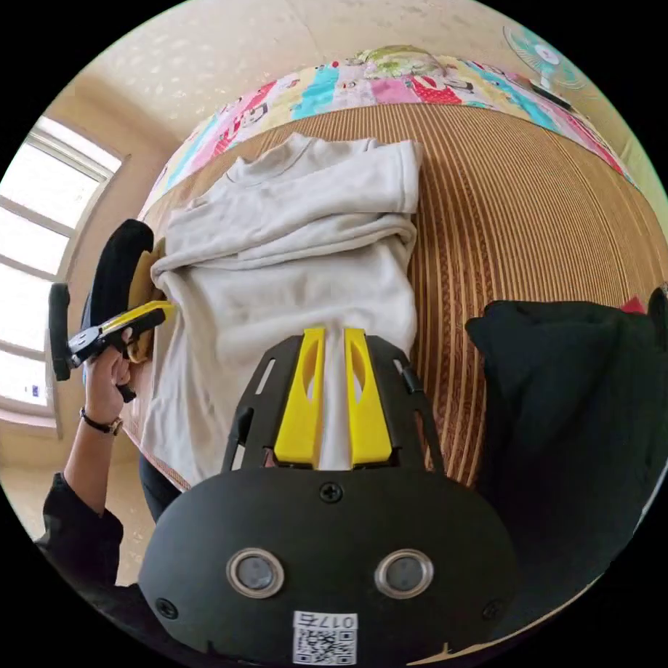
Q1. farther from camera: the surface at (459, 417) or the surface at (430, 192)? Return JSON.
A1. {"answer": "surface at (430, 192)"}

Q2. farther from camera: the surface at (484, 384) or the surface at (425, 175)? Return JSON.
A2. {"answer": "surface at (425, 175)"}

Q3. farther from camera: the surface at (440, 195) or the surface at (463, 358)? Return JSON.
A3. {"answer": "surface at (440, 195)"}

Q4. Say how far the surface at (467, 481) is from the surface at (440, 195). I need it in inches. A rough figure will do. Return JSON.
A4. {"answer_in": 15}

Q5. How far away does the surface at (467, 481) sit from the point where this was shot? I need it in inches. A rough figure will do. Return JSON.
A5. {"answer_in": 6}

